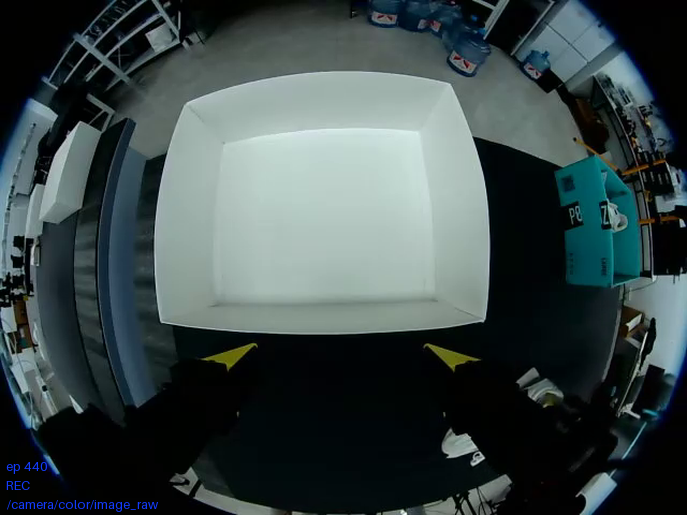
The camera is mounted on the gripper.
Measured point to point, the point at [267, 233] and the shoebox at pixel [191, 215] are 12.7cm apart.
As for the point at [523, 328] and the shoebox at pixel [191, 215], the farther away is the point at [523, 328].
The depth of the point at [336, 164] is 34.5cm.
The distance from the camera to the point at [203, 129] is 26.8cm.
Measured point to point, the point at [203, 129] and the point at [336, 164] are 23.5cm apart.
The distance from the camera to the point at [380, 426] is 34.6cm.
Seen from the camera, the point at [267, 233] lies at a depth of 34.5cm.
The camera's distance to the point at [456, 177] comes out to 25.5cm.
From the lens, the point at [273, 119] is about 30.3cm away.
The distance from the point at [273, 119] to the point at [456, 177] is 29.2cm.
